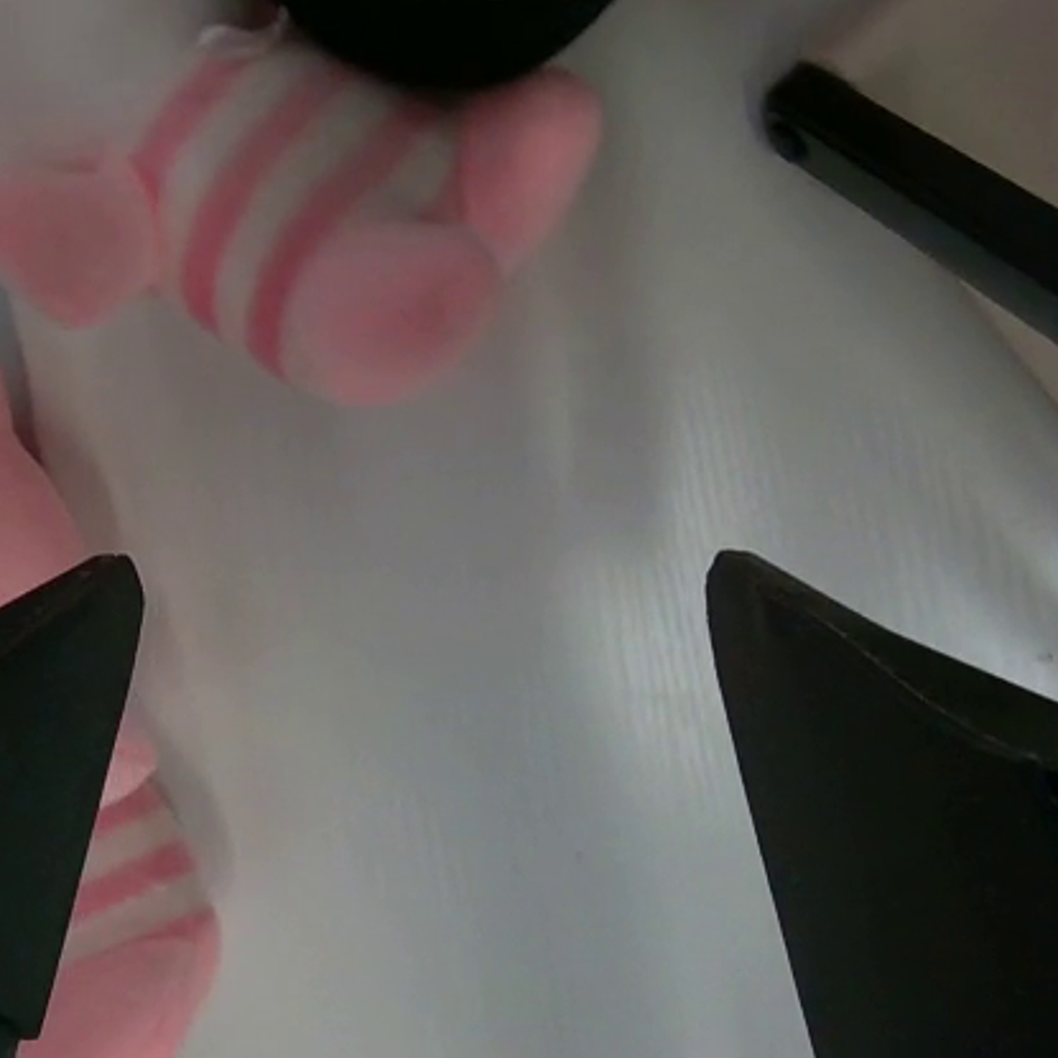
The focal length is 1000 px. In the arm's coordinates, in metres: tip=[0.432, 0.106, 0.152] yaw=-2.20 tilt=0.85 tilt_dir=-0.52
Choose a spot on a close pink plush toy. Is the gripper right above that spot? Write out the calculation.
Close pink plush toy: at (19, 47)
Spot straight below the gripper: (484, 506)
Error right in the picture ≈ -0.087 m
Error up in the picture ≈ 0.100 m
Picture right, in the arm's axes = (cos(yaw), sin(yaw)) = (cos(-2.20), sin(-2.20)) = (-0.589, -0.808)
Picture up, in the arm's axes = (-sin(yaw), cos(yaw)) = (0.808, -0.589)
Move = error right × picture right + error up × picture up = -0.087 × (-0.589, -0.808) + 0.100 × (0.808, -0.589) = (0.132, 0.011) m
New position = tip + move = (0.432, 0.106) + (0.132, 0.011) = (0.564, 0.117) m
Distance to move = √(0.132² + 0.011²) = 0.132 m
Lined up (within 0.02 m)? 0.132 ≥ 0.02, so no
